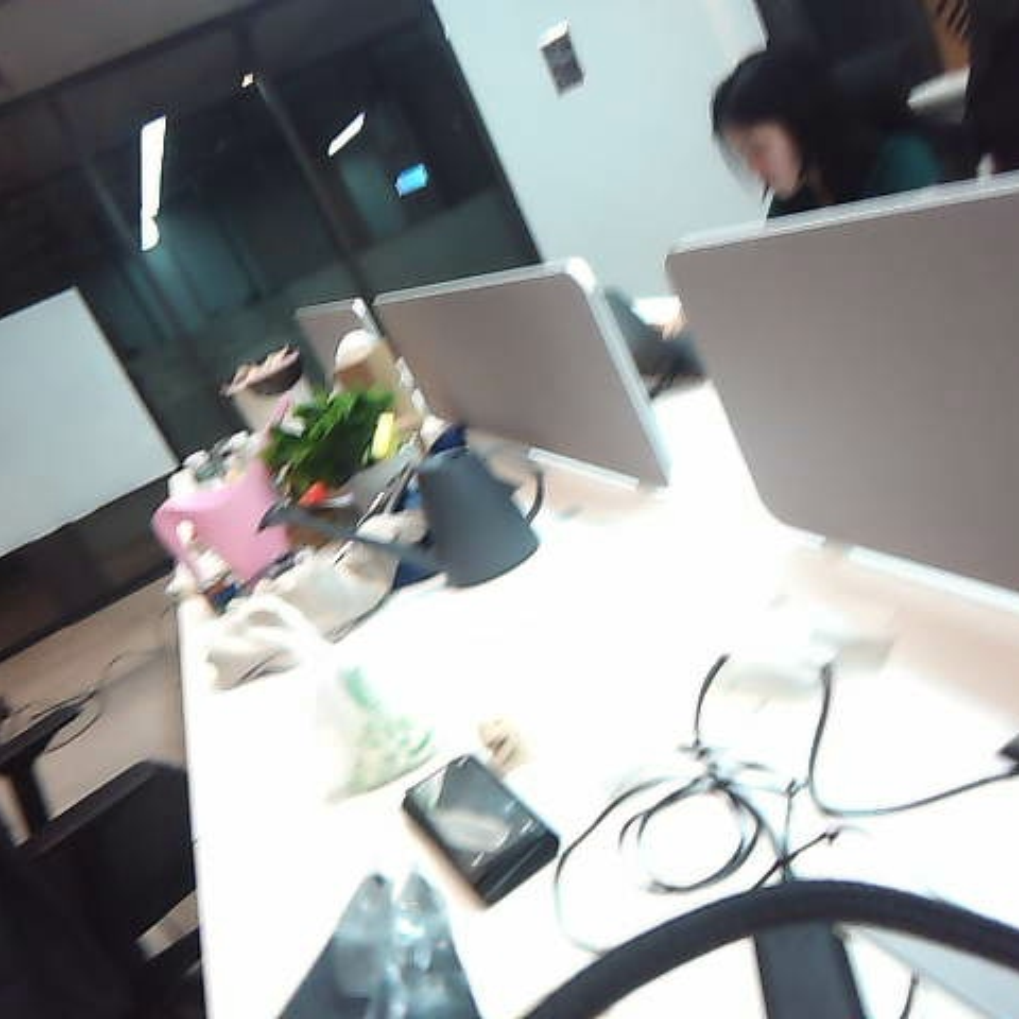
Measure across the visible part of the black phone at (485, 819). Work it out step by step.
Actual size ≈ 7.3 cm
Endpoints: (445, 855), (514, 794)
Size in pixels = √((514 - 445)² + (855 - 794)²) = 92 px
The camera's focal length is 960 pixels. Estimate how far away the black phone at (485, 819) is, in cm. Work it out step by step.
Distance = focal length · actual size / size in pixels = 960 · 7.3 / 92 = 76.2 cm
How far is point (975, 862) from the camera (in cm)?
57.5
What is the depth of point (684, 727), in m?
0.820
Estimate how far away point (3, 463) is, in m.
4.167
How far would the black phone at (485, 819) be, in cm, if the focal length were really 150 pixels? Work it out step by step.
Distance = focal length · actual size / size in pixels = 150 · 7.3 / 92 = 11.9 cm
